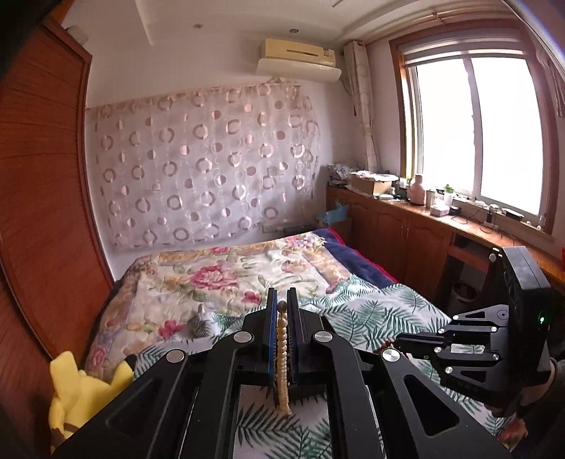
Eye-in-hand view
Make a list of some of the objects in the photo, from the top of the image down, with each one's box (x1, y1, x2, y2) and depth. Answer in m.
white air conditioner: [257, 38, 341, 82], 1.481 m
patterned curtain: [344, 41, 380, 172], 1.682 m
patterned curtain: [87, 82, 319, 248], 1.883 m
cardboard box: [349, 172, 398, 196], 1.771 m
pink vase: [407, 174, 426, 205], 1.486 m
green white bottle: [444, 184, 454, 206], 1.269 m
blue plastic bag: [317, 201, 349, 226], 1.992 m
tissue box: [430, 203, 450, 217], 1.201 m
floral blanket: [85, 233, 351, 381], 0.950 m
floral blanket: [135, 275, 504, 459], 0.443 m

